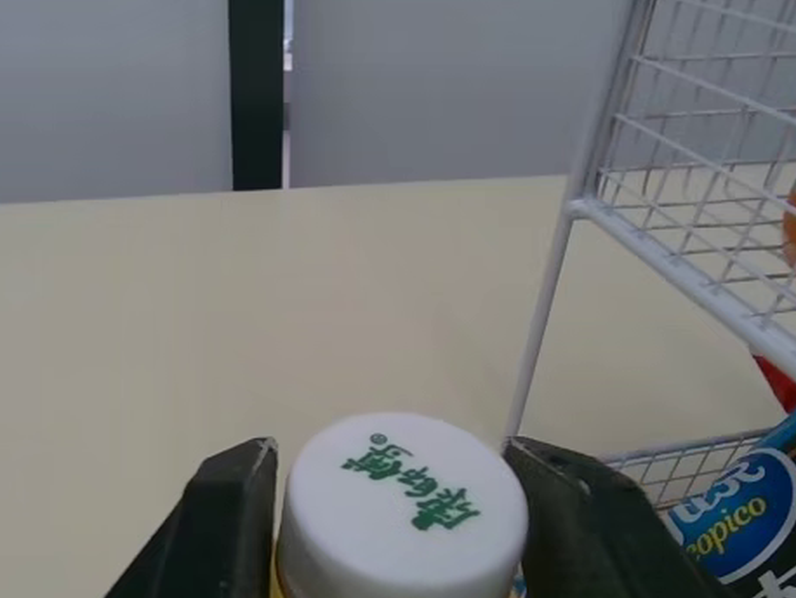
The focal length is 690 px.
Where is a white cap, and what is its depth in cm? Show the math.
Position in the image: (407, 515)
Edges: (284, 516), (513, 573)
Apparent span = √((513 - 284)² + (573 - 516)²) = 236 px
Actual span ≈ 2.7 cm
Depth = focal length × actual span / apparent span = 690 × 2.7 / 236 = 7.9 cm
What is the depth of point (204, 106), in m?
0.634
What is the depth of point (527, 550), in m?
0.091
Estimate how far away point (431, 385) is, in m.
0.360
